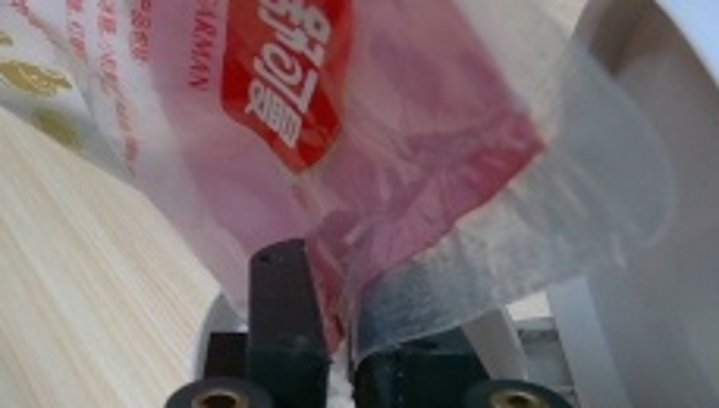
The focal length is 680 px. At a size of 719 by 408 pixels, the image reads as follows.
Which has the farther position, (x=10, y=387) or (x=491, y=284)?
(x=10, y=387)

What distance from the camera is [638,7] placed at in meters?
0.12

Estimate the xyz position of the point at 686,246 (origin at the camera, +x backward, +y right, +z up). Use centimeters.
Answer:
(-12.1, 5.4, -0.7)

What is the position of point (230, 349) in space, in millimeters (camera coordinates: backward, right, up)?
(-93, -18, -20)

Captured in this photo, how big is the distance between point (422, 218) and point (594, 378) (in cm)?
7.5

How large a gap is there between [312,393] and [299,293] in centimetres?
1.7

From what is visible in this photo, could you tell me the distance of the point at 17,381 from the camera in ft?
0.90

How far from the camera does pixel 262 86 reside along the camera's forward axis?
100 millimetres

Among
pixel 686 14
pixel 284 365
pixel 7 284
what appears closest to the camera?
pixel 284 365

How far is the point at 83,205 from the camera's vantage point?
34.5cm

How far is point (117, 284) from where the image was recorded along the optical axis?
12.08 inches

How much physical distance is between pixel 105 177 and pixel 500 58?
31.9cm

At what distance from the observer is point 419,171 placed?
0.09 metres

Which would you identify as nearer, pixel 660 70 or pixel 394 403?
pixel 394 403

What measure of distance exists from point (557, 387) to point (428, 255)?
0.07m

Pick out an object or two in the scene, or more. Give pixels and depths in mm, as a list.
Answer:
- bag (293, 80): 95 mm

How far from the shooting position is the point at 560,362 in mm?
152

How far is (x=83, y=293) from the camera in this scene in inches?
11.98
